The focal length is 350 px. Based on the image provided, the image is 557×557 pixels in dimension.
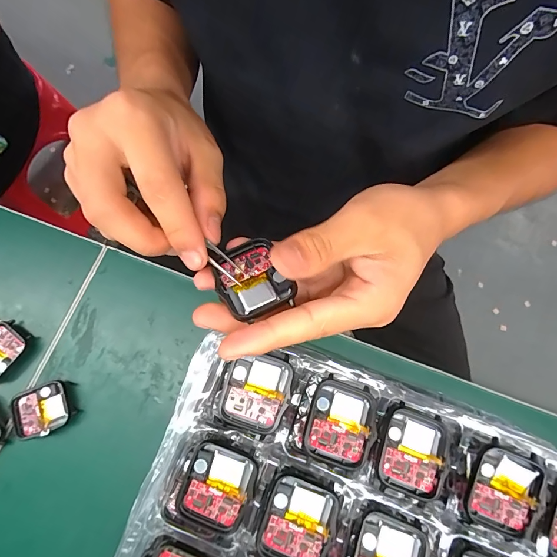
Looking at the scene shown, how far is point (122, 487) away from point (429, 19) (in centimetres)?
38.1

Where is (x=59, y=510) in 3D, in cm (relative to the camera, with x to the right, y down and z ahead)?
(-16.5, 17.6, 26.4)

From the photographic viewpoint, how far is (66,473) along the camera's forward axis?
10.71 inches

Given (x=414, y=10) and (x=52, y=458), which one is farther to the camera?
(x=52, y=458)

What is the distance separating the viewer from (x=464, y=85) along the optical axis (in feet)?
0.727

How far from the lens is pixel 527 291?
106.1cm

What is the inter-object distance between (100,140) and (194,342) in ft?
0.591

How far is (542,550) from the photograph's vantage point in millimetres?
188

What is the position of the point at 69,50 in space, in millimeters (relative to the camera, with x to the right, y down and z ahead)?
(-820, -896, 1369)

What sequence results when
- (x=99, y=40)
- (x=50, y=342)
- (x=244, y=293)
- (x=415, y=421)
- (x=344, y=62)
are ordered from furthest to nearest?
(x=99, y=40), (x=50, y=342), (x=344, y=62), (x=415, y=421), (x=244, y=293)

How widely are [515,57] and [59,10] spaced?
1.808 meters

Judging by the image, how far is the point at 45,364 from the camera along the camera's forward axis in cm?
29.3

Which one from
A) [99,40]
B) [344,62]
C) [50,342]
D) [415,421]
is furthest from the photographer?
[99,40]

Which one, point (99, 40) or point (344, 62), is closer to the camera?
point (344, 62)

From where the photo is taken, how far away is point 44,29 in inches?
53.16

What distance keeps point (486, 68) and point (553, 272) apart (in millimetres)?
1111

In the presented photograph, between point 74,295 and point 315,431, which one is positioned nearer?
point 315,431

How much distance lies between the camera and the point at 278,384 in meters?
0.208

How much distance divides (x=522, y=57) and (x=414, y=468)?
248 millimetres

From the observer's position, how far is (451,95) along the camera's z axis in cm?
23.0

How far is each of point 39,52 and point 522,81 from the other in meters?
1.661

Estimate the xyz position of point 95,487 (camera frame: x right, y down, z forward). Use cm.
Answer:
(-14.2, 16.2, 26.9)

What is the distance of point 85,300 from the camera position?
0.308 metres
